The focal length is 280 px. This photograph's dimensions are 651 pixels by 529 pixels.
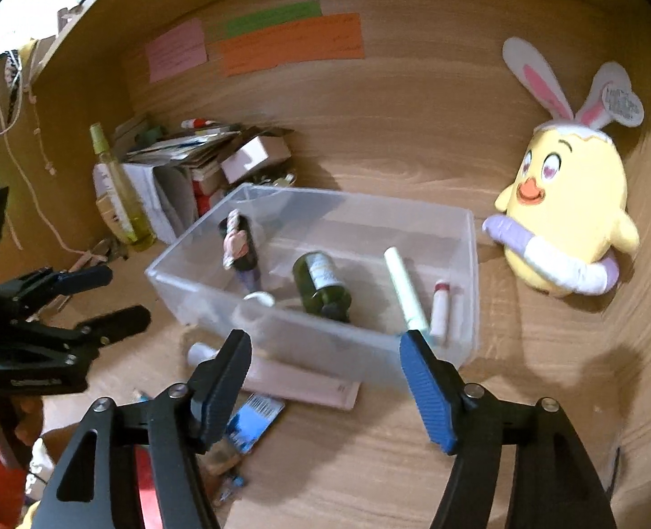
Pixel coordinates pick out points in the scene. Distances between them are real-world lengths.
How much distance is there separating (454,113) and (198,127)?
15.07 inches

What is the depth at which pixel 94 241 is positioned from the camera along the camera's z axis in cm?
40.0

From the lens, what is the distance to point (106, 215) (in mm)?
349

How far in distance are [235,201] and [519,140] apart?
35.8 centimetres

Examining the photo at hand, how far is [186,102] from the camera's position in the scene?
1.239ft

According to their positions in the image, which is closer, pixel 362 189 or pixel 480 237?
pixel 480 237

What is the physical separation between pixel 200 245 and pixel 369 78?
0.914 ft

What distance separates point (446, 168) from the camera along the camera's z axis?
328mm

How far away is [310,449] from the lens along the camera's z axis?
6.48 inches

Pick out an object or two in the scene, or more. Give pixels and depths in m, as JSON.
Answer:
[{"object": "bottle", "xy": [320, 283], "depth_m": 0.225}]

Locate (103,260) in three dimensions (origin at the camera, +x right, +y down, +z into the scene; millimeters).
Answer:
(-373, -8, 359)

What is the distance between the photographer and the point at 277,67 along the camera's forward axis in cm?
30.7

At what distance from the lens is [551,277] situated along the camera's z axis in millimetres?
173

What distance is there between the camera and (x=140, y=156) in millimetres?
331

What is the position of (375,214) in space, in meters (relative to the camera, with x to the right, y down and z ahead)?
(0.051, -0.051, 0.276)

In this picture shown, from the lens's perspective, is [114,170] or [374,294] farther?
[114,170]

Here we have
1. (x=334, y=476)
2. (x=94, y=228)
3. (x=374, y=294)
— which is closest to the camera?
(x=334, y=476)

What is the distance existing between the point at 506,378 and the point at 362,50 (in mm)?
377
